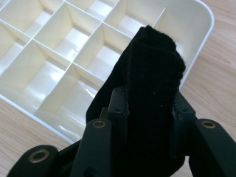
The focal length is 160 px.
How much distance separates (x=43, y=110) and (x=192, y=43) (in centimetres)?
20.9

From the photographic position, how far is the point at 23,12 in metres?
0.24

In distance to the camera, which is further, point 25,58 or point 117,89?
point 25,58

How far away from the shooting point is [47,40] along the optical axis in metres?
0.22

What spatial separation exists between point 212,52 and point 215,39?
24 mm

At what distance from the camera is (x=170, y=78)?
7.7cm

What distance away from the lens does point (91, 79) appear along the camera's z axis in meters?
0.22

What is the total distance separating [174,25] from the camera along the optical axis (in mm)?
219

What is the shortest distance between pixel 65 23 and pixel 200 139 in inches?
9.09

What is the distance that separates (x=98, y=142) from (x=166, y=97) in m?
0.04

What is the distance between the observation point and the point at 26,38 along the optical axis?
8.36 inches

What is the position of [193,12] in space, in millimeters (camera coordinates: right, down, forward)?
(91, -91, 184)

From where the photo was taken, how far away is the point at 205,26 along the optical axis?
176mm

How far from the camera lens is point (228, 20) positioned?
0.827ft

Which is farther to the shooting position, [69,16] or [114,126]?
[69,16]

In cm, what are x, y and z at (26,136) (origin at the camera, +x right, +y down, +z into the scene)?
(-11.8, 6.2, 21.6)

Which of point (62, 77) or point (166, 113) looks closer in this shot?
point (166, 113)
